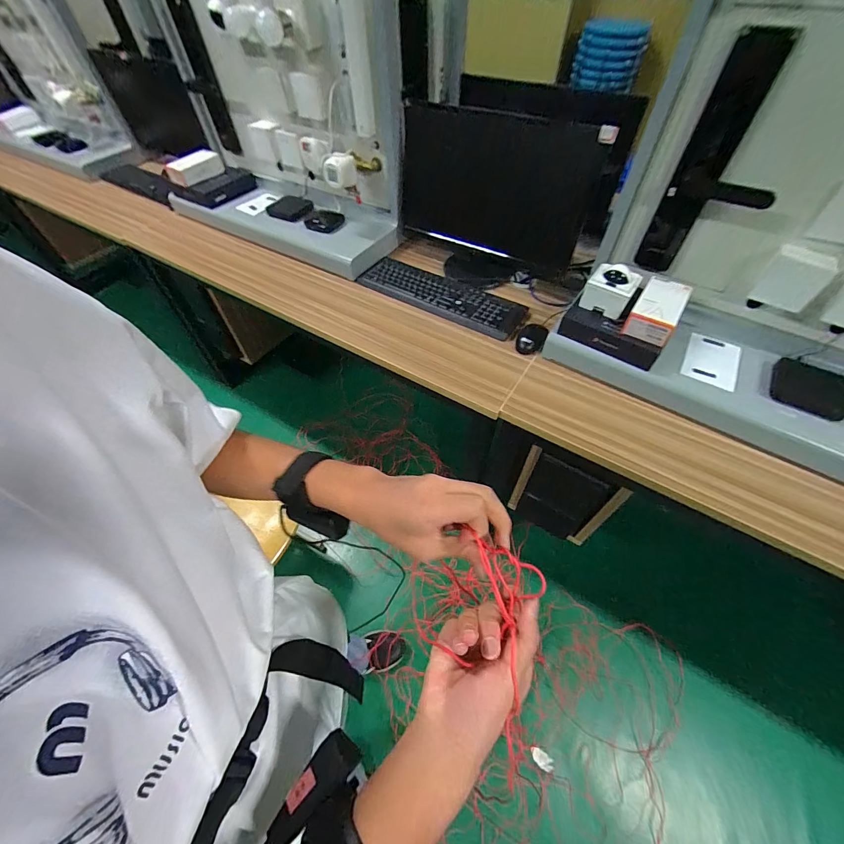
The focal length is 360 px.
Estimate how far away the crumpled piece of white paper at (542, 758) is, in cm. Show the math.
Edge pixels: (530, 748), (553, 771)
Real size ≈ 8.6 cm
Size in the image = √((553 - 530)² + (771 - 748)²) = 33 px
Depth = focal length × real size / size in the image = 360 × 8.6 / 33 = 93.8 cm
